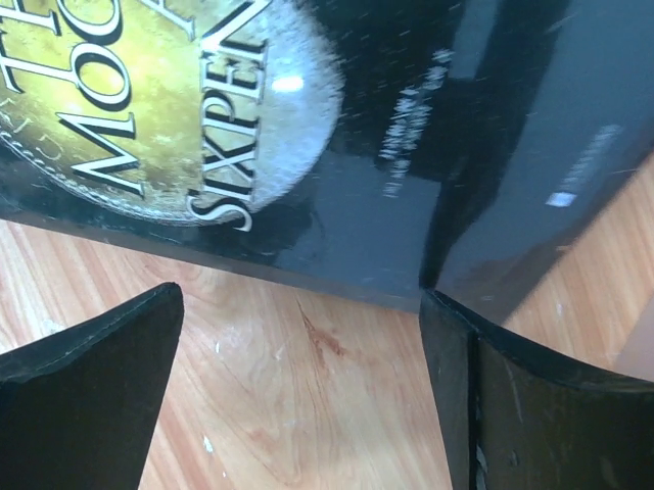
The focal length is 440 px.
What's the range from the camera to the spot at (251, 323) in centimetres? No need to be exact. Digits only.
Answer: 18
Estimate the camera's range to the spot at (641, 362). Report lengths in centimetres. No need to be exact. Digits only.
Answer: 17
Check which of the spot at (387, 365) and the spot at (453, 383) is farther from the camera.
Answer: spot at (387, 365)
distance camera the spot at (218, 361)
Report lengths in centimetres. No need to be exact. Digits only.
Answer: 18
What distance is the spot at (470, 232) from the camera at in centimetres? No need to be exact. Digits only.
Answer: 13
